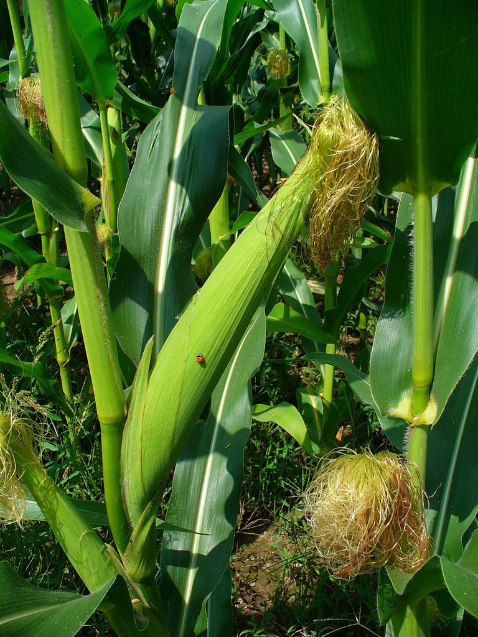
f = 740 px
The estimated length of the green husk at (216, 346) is 26.9 cm.
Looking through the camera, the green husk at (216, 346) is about 45.3 cm away.
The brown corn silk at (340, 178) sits 43.2 cm from the camera.
